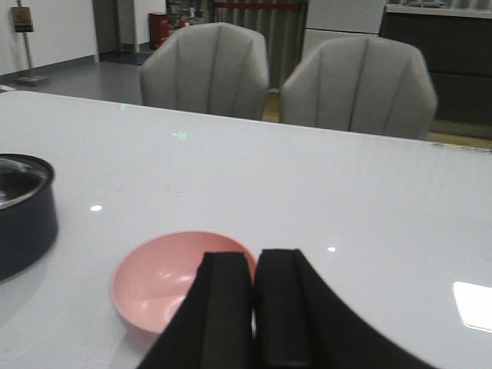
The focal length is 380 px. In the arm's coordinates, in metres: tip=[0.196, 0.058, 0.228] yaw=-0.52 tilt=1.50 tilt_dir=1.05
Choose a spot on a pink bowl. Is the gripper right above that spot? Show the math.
Pink bowl: pixel (152, 280)
Where the gripper would land: (253, 279)
Error right in the image ~ -0.099 m
Error up in the image ~ 0.215 m
Image right, in the arm's axes = (cos(yaw), sin(yaw)) = (cos(-0.52), sin(-0.52)) = (0.868, -0.497)
Image up, in the arm's axes = (-sin(yaw), cos(yaw)) = (0.497, 0.868)
Move = error right * image right + error up * image up = -0.099 * (0.868, -0.497) + 0.215 * (0.497, 0.868) = (0.021, 0.236) m
Goal = tip + move = (0.196, 0.058) + (0.021, 0.236) = (0.217, 0.294) m
Distance to move = sqrt(0.021**2 + 0.236**2) = 0.237 m
Lined up (within 0.02 m)? 0.237 >= 0.02, so no
